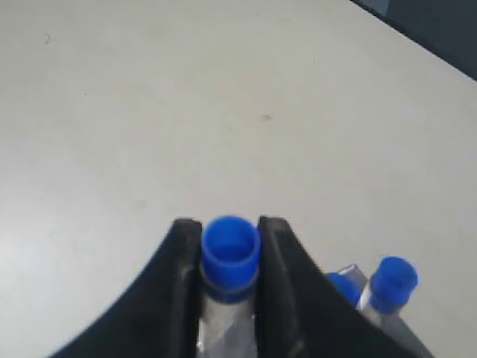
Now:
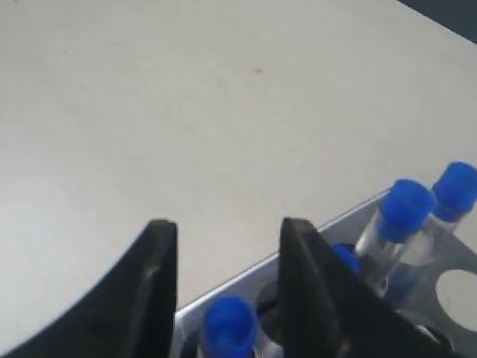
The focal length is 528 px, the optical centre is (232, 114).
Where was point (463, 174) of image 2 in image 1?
[397, 269]
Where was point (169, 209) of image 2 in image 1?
hidden
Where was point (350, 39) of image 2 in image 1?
[364, 85]
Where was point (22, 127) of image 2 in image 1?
[35, 167]
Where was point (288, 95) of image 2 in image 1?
[293, 143]
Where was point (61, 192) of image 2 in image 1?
[63, 235]
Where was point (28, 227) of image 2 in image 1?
[28, 267]
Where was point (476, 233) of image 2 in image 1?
[466, 300]
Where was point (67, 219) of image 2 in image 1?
[64, 262]
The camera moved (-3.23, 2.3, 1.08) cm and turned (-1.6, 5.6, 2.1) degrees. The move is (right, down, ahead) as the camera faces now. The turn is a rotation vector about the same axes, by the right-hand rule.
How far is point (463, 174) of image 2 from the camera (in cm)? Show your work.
In image 1: (397, 269)
Lens distortion: small
Without the rotation = (397, 269) rotated by (1.6, -5.6, -2.1) degrees = (346, 244)
Shift in x = 346 - 463 = -117 px
Pixels from centre = 346 - 232 = 114 px
Depth = (focal length * move right - pixels from centre * move ahead) / shift = (528 * (-3.23) - 114 * 1.08) / (-117) = (-1705.44 - 123.12) / (-117) = -1828.56 / (-117) = 15.6 cm
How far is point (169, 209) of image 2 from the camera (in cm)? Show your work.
In image 1: hidden, so can't triangulate
Estimated depth: about 28.6 cm
